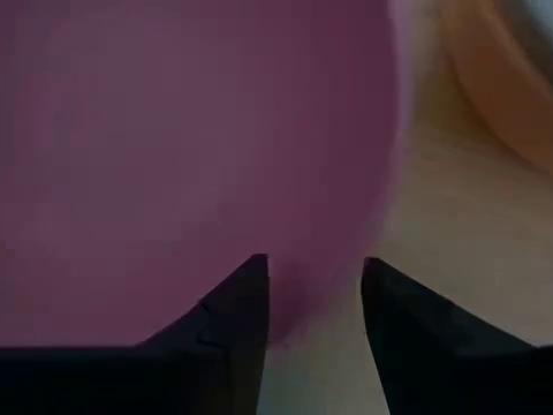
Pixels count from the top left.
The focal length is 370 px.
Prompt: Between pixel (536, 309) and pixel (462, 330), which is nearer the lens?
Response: pixel (462, 330)

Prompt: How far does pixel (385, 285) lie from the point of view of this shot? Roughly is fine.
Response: 8 cm

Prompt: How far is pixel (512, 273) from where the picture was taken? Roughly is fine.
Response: 15 cm

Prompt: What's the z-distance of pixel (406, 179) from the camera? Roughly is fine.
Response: 15 cm

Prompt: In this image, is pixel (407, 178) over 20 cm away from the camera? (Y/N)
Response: N

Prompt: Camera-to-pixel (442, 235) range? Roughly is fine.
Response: 15 cm

